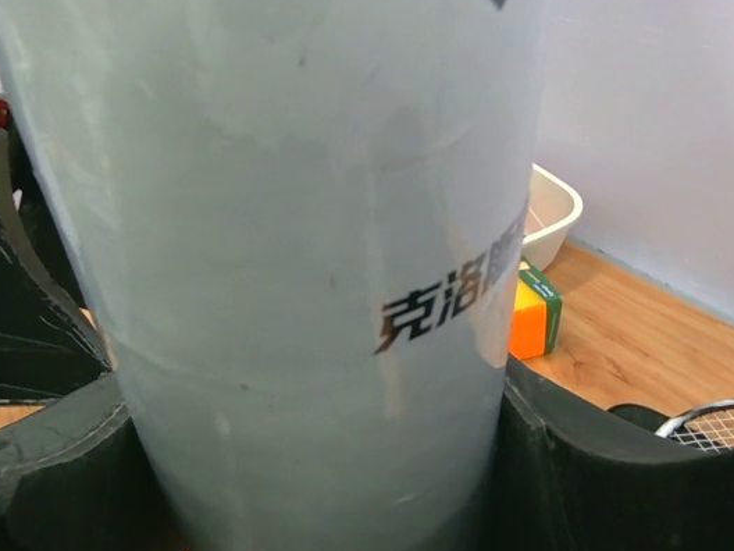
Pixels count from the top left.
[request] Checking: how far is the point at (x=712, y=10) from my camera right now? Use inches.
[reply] 20.9 inches
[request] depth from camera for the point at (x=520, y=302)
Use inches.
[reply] 20.8 inches
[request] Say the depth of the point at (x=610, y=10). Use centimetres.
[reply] 60.5 centimetres
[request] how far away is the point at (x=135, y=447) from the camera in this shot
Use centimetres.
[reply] 9.3 centimetres
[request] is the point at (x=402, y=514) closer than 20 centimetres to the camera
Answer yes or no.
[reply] Yes
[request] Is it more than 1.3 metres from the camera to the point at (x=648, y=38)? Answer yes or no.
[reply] No
